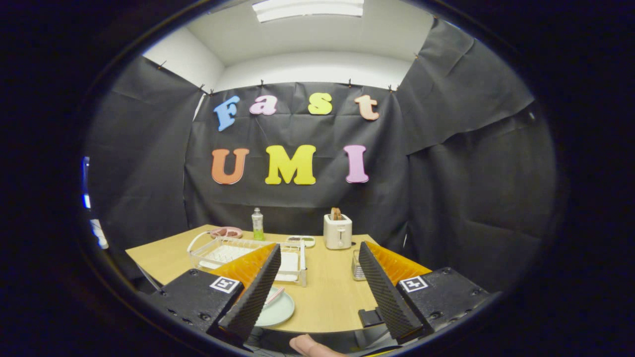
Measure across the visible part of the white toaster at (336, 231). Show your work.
Actual size ≈ 13.7 cm
Endpoints: (323, 231), (351, 231)
Apparent size = 351 - 323 = 28 px
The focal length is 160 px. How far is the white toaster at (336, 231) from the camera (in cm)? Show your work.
Depth = focal length · actual size / apparent size = 160 · 13.7 / 28 = 78.3 cm
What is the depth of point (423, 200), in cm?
91.5
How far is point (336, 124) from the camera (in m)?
1.185
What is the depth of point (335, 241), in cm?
73.4
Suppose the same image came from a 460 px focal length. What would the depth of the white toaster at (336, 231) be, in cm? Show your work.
Depth = focal length · actual size / apparent size = 460 · 13.7 / 28 = 225.1 cm
